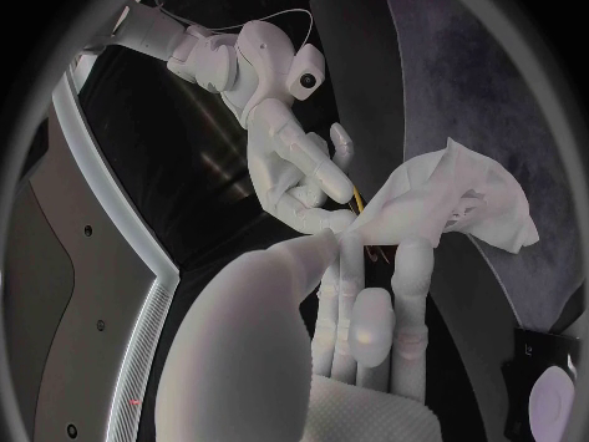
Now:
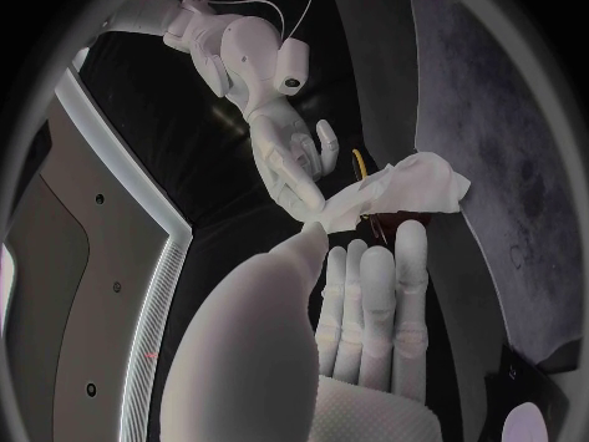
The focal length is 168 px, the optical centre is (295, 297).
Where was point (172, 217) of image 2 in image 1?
[160, 258]
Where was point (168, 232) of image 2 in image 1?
[155, 273]
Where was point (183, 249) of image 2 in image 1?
[170, 292]
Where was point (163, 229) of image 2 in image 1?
[151, 270]
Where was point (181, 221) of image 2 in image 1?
[168, 262]
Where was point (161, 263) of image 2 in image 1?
[147, 305]
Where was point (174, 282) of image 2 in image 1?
[160, 325]
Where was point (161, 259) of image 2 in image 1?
[147, 301]
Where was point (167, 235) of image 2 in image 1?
[154, 277]
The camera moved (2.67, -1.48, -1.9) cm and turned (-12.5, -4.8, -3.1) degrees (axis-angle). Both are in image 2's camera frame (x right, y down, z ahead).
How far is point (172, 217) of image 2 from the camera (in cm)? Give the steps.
In image 1: (160, 258)
Lens distortion: too large to triangulate
Depth ≈ 92.4 cm
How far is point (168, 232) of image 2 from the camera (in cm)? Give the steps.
In image 1: (155, 273)
Lens distortion: too large to triangulate
Depth ≈ 90.7 cm
